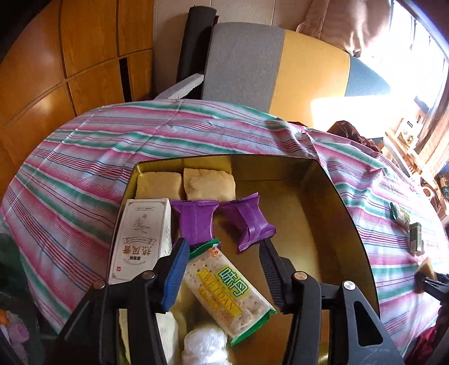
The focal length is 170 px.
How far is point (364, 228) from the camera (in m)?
0.232
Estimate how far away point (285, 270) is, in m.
0.080
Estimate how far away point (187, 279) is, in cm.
16.0
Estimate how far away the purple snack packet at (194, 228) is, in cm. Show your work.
Physical size ≈ 4.9 cm
Opposite edges: (194, 201), (194, 244)
Size in the image = 244 − 201 = 43 px
Depth = focal length × physical size ÷ size in the image = 170 × 4.9 ÷ 43 = 19.4 cm
